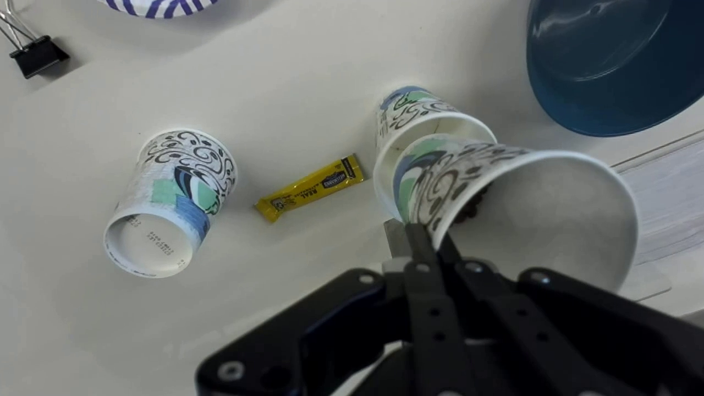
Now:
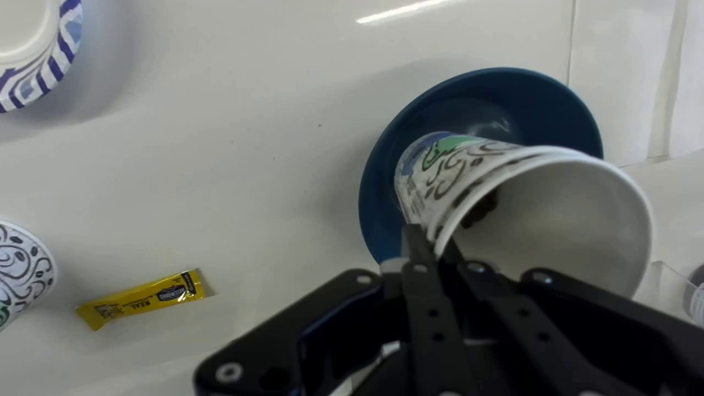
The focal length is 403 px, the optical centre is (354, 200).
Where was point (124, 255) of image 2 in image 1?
[291, 149]
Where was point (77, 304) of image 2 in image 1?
[257, 199]
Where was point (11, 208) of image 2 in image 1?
[196, 116]
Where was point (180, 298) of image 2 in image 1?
[342, 183]
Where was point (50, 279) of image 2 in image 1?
[233, 179]
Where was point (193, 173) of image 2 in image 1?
[347, 55]
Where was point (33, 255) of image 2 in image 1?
[221, 156]
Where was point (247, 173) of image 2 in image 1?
[397, 47]
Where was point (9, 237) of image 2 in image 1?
[201, 141]
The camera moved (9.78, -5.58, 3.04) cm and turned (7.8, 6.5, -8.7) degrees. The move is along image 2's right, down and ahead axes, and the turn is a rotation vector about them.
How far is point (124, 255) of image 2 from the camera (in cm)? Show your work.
Same point in image 1: (291, 149)
Lens distortion: small
With the camera's turn undone = (291, 149) rotated by (-7.8, -6.5, 8.7) degrees = (249, 191)
Parallax in x = 249 - 124 = 125 px
Pixels from centre = 249 - 354 = -105 px
Depth = (focal length * move right - pixels from centre * move ahead) / parallax = (403 * 9.78 - (-105) * 3.04) / 125 = (3941.34 - (-319.2)) / 125 = 4260.54 / 125 = 34.1 cm
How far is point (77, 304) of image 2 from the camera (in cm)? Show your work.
Same point in image 1: (257, 199)
Lens distortion: small
With the camera's turn undone = (257, 199) rotated by (-7.8, -6.5, 8.7) degrees = (203, 236)
Parallax in x = 203 - 77 = 126 px
Pixels from centre = 203 - 354 = -151 px
Depth = (focal length * move right - pixels from centre * move ahead) / parallax = (403 * 9.78 - (-151) * 3.04) / 126 = (3941.34 - (-459.04)) / 126 = 4400.38 / 126 = 34.9 cm
